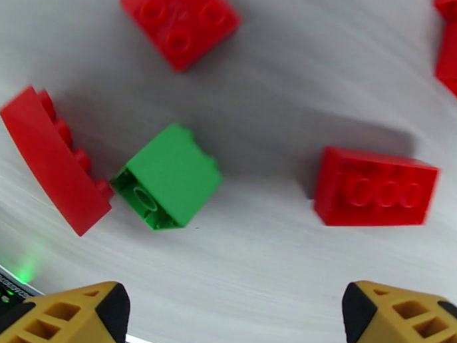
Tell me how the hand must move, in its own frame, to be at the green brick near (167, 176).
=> left 0.9 in / up 1.4 in / forward 1.2 in
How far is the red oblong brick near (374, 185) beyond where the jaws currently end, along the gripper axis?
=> approximately 1.5 in
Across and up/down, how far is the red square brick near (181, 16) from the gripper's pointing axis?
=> left 0.7 in / up 3.7 in
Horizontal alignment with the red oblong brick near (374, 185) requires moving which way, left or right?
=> right
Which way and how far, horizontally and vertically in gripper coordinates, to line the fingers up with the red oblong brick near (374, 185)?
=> right 2.6 in / up 1.1 in
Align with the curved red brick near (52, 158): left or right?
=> left
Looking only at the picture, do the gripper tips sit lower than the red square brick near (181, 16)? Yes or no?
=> yes
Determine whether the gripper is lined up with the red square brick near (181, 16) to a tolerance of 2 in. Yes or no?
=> no
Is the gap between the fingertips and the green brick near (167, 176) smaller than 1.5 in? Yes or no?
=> no
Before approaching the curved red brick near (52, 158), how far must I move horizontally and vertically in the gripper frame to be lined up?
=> left 2.7 in / up 1.8 in
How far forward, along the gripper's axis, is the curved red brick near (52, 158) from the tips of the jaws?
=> approximately 1.1 in
